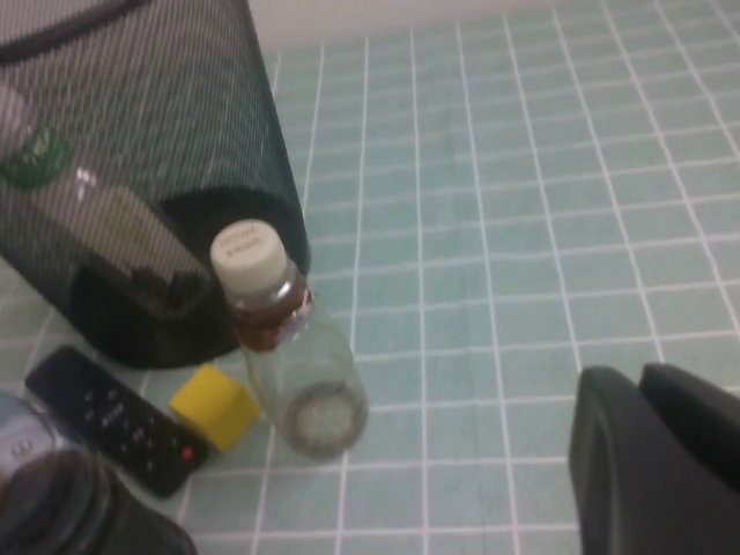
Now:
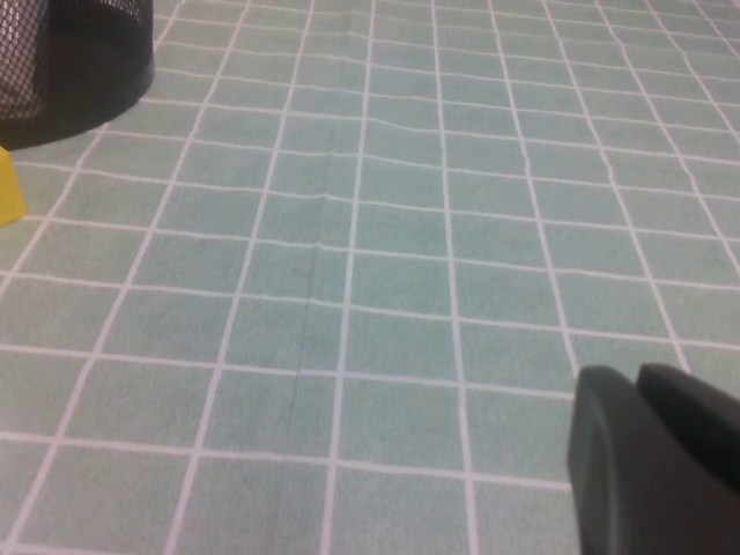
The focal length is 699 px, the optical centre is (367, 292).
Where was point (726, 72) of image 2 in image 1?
out of view
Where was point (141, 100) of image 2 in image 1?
[307, 280]
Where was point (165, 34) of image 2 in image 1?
[306, 198]
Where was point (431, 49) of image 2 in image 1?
[527, 155]
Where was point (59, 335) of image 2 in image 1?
[312, 520]
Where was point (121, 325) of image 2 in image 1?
[350, 504]
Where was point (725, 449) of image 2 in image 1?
on the gripper
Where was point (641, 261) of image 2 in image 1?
out of view
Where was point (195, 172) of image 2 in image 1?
[365, 346]
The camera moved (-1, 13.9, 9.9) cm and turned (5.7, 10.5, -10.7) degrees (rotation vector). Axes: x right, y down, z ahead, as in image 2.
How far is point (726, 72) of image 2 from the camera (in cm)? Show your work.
Same point in image 1: out of view, so can't triangulate
Depth by eye ≈ 53.1 cm
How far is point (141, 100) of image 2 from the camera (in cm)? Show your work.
Same point in image 1: (307, 280)
Lens distortion: small
Corrected for the turn = (307, 280) rotated by (-5.7, -10.5, 10.7) degrees = (172, 327)
Shift in y = 327 − 100 = 227 px
Pixels from centre = 327 − 292 = 35 px
Depth = (focal length × move down − pixels from centre × move ahead) ÷ shift = (699 × 13.9 − 35 × 9.9) ÷ 227 = (9716.1 − 346.5) ÷ 227 = 9369.6 ÷ 227 = 41.3 cm
